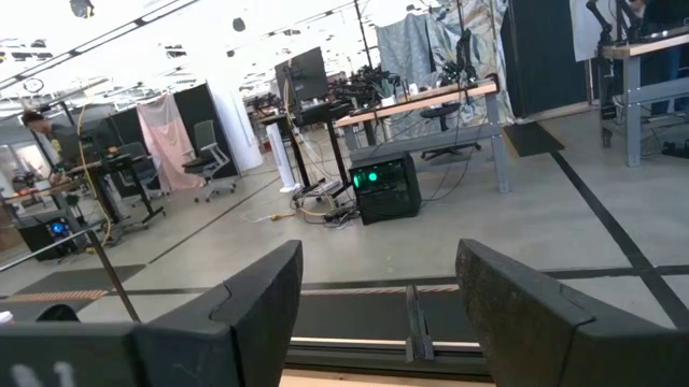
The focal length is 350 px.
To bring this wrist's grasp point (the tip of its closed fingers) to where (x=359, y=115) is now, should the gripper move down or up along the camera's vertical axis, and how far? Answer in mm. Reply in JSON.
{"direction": "up", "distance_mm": 592}

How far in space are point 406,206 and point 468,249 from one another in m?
2.707

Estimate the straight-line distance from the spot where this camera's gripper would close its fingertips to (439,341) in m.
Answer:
0.245

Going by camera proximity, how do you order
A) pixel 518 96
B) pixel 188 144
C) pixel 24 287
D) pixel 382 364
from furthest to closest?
pixel 188 144 > pixel 518 96 > pixel 24 287 > pixel 382 364

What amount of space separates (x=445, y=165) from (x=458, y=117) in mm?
1025

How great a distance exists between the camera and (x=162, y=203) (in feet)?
16.949

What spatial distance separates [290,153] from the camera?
4.006 m

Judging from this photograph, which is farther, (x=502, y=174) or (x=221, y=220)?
(x=221, y=220)

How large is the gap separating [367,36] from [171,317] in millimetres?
4546

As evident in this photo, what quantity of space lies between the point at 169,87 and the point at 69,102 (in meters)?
1.267

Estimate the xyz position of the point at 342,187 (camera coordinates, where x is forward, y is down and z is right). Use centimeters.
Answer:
(338.6, -6.7, -3.7)

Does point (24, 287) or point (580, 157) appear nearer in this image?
point (580, 157)

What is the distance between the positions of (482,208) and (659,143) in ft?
4.874

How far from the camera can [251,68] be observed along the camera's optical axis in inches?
200.32

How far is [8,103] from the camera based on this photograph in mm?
4113

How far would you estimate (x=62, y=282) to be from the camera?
3238mm

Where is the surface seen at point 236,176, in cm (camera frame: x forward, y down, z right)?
(526.8, -26.7, -166.2)

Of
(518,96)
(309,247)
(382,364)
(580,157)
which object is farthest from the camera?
(518,96)

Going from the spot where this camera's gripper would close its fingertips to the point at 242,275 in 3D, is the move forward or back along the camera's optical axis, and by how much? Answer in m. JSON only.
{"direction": "back", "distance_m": 0.030}

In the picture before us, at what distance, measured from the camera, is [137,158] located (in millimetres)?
3894

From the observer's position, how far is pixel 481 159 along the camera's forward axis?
3643 millimetres

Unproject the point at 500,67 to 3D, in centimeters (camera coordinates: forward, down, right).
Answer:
(403.7, -148.1, 178.0)

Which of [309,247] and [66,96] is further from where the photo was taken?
[66,96]

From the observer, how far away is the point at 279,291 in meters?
0.080

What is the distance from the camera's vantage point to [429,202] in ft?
9.654

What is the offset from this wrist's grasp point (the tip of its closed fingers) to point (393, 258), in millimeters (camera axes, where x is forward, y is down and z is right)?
(2130, 391, 288)

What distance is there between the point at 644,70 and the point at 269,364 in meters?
3.220
